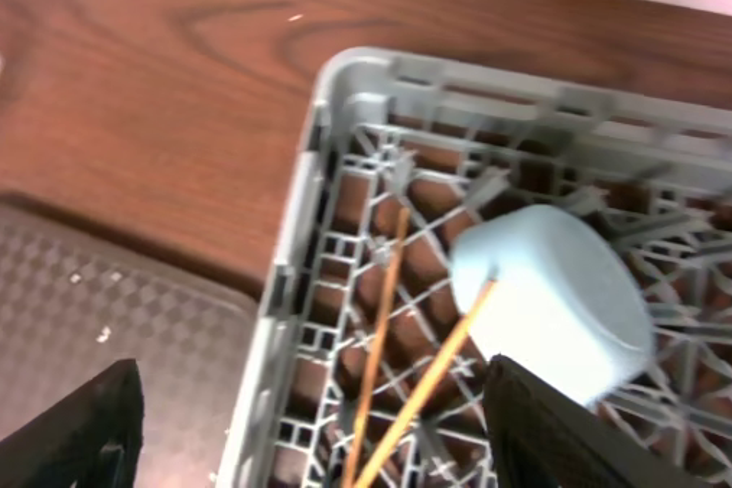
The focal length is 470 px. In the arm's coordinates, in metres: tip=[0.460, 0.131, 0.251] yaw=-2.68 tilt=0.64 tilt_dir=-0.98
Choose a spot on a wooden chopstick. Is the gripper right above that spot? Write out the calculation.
Wooden chopstick: at (386, 302)
Spot straight below the gripper: (349, 345)
Gap right in the picture: about 0.026 m
Gap up in the picture: about 0.030 m
Picture right, in the arm's axes = (cos(yaw), sin(yaw)) = (cos(-2.68), sin(-2.68)) = (-0.895, -0.445)
Picture up, in the arm's axes = (-sin(yaw), cos(yaw)) = (0.445, -0.895)
Move = gap right * picture right + gap up * picture up = 0.026 * (-0.895, -0.445) + 0.030 * (0.445, -0.895) = (-0.010, -0.038) m
Target = tip + move = (0.460, 0.131) + (-0.010, -0.038) = (0.450, 0.093) m
Length of the move = sqrt((-0.010)^2 + (-0.038)^2) = 0.039 m
Lined up (within 0.02 m)? 0.039 >= 0.02, so no
